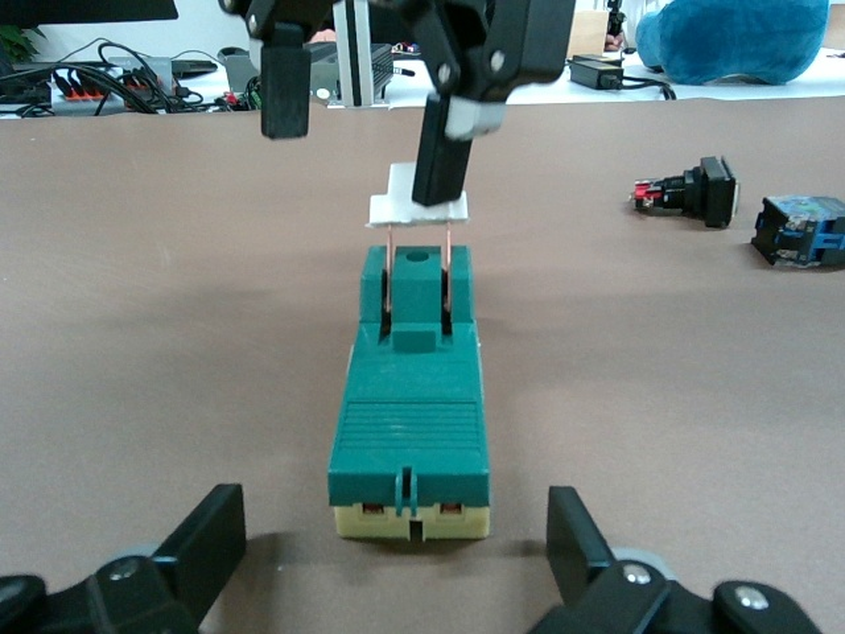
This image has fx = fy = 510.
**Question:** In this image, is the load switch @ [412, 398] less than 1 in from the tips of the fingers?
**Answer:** No

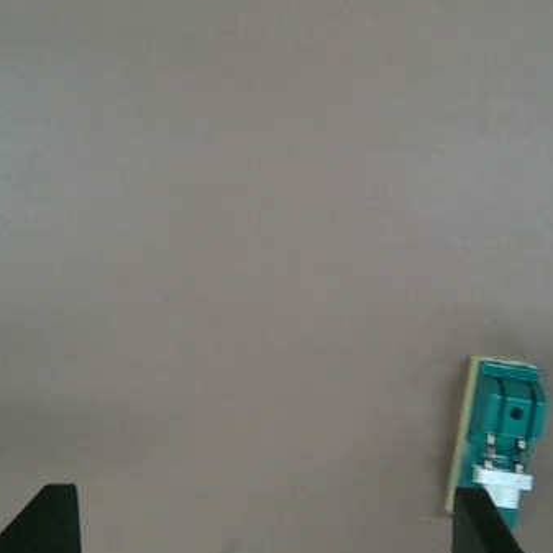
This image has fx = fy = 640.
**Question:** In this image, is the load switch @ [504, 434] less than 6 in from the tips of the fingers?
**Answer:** No

